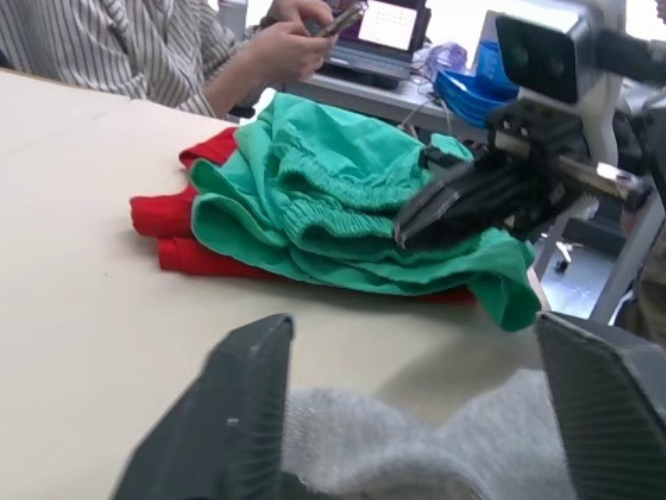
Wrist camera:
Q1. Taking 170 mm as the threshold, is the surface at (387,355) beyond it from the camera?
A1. Yes

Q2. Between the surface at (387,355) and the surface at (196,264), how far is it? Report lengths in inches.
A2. roughly 4.7 in

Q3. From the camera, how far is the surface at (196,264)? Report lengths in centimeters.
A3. It's about 31.8 cm away.

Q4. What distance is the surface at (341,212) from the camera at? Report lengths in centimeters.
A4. Close to 32.7 cm.

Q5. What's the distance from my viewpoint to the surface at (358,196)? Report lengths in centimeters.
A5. About 34.8 cm.

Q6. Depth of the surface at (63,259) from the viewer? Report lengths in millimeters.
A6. That's 309 mm.

